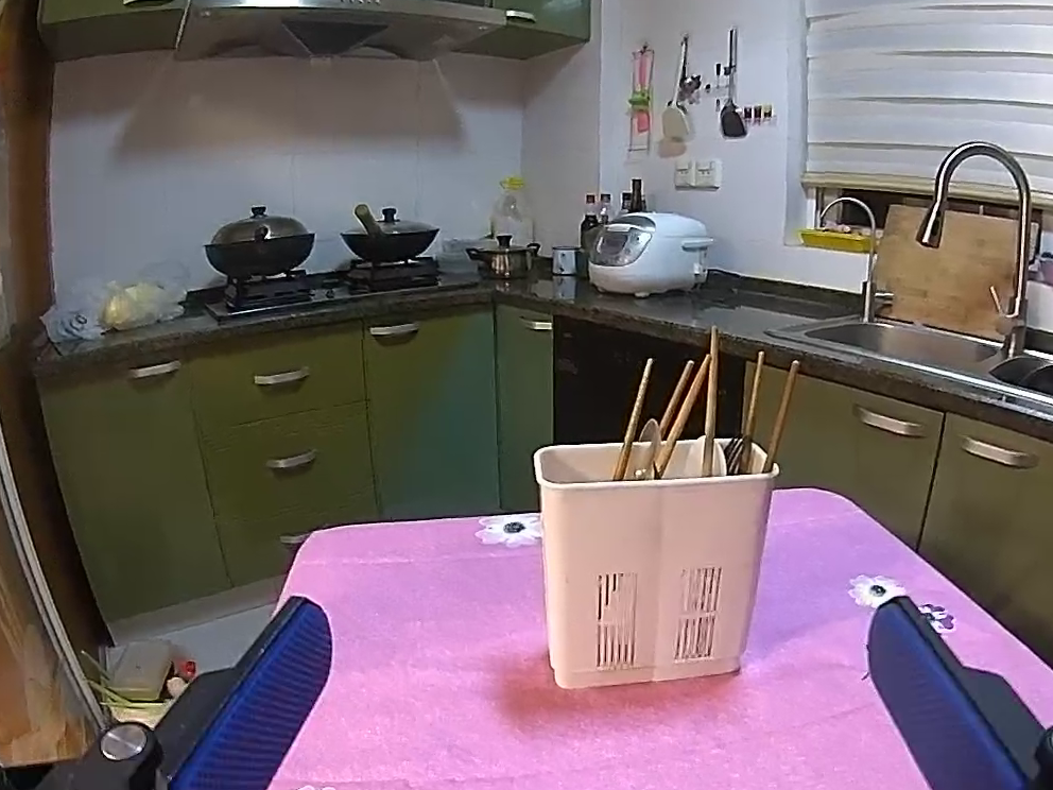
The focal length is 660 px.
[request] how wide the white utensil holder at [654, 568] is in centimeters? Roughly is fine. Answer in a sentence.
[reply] I'd put it at 13 cm.
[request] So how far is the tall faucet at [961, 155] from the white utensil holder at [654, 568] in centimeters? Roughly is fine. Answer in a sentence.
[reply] My estimate is 112 cm.
